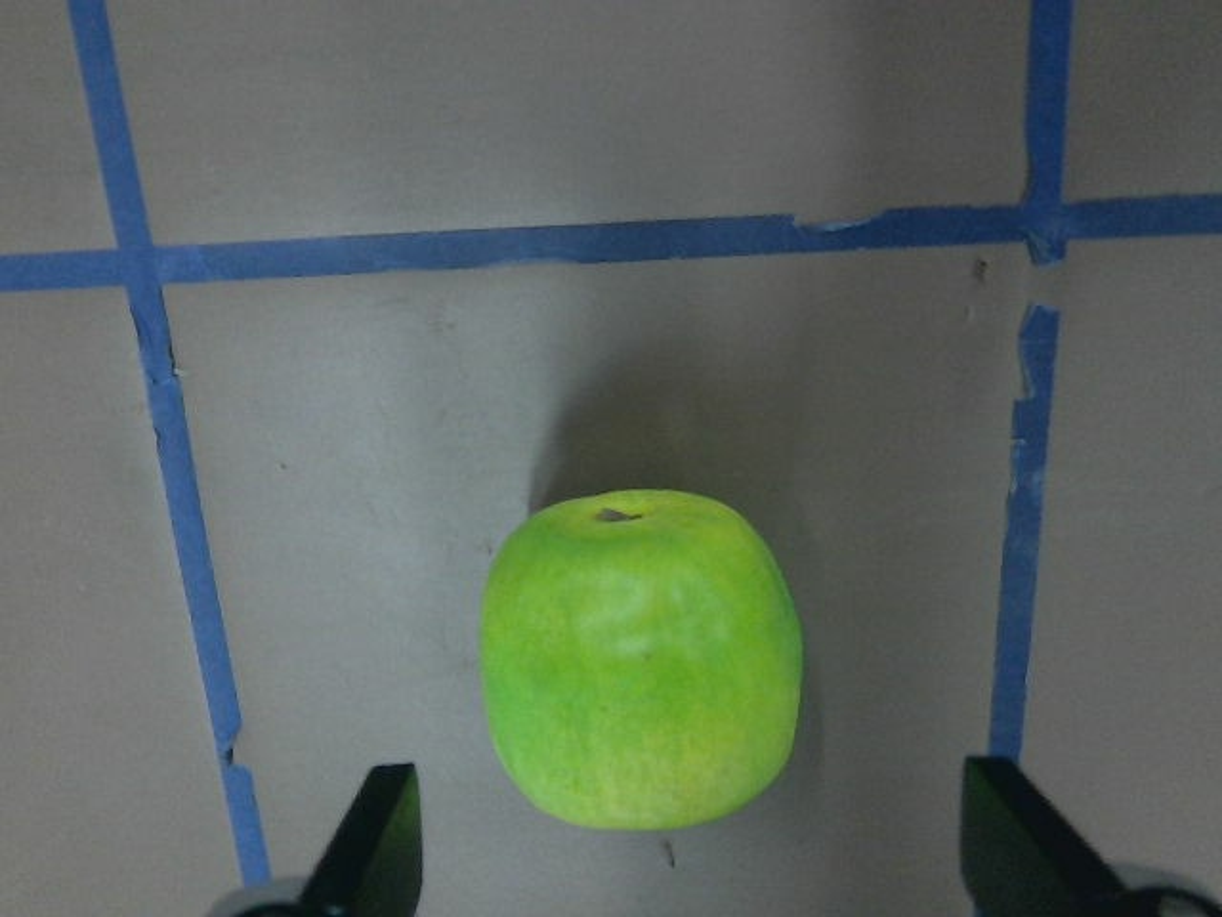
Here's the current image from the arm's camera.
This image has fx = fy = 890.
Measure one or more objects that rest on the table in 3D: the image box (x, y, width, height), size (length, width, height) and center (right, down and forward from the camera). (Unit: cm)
green apple: [481, 489, 321, 340], [7.0, 6.0, 7.7], [0.8, 4.0, 21.8] cm

